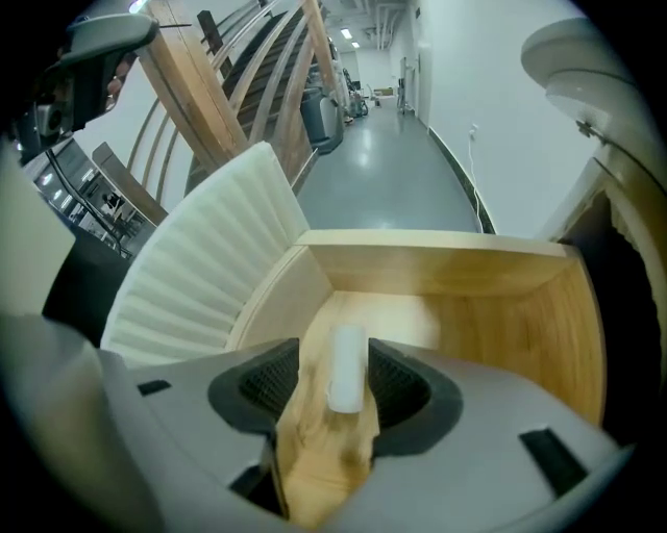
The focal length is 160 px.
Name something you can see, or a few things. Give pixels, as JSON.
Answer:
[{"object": "small white cylinder", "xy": [347, 367]}]

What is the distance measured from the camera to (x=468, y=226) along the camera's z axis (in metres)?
0.784

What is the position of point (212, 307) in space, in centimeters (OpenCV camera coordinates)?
(-7.5, 2.7, 8.1)

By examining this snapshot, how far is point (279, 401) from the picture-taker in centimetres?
8.3

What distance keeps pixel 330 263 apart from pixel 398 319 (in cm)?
10.0

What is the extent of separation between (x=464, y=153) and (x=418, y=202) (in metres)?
0.610

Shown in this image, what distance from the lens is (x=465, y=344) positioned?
0.422 feet

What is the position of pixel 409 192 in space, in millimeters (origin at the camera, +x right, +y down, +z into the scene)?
(549, -527, 1024)

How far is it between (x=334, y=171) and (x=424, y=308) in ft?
4.843

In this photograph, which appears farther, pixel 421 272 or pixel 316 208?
pixel 316 208

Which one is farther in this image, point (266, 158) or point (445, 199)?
point (445, 199)

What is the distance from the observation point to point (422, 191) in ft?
3.300

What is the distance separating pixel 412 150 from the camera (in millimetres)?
1340

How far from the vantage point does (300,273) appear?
13.3 centimetres

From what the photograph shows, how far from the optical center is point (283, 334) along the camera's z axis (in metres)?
0.144

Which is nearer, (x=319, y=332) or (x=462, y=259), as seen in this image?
(x=462, y=259)

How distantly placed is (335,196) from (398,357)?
1197 mm

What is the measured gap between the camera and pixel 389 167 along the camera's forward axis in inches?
48.26
